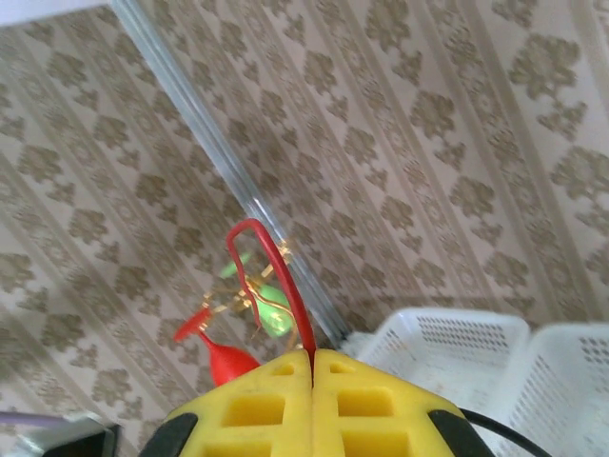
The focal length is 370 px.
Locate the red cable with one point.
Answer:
(288, 288)

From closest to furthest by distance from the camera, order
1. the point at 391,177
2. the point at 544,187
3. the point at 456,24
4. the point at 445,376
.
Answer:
the point at 456,24
the point at 544,187
the point at 391,177
the point at 445,376

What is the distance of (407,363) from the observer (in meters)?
0.705

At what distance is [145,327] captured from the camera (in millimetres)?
732

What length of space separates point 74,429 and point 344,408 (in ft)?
0.744

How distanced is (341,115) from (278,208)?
33.2 centimetres

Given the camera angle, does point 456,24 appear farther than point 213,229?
No

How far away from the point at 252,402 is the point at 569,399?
0.582 m

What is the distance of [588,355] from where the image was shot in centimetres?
48.0

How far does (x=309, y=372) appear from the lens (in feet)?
0.255

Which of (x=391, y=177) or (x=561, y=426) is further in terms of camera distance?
(x=391, y=177)

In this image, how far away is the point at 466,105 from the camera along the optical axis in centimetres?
47.3

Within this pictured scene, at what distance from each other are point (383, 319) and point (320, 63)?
1.886 feet

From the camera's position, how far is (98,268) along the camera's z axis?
69.9 centimetres

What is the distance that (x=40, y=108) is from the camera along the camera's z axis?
0.676 m

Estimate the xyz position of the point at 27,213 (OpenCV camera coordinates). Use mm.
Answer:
(-492, -25, 644)

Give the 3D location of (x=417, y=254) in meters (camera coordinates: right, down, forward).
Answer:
(0.201, 0.048, 0.679)

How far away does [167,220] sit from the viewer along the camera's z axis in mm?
788
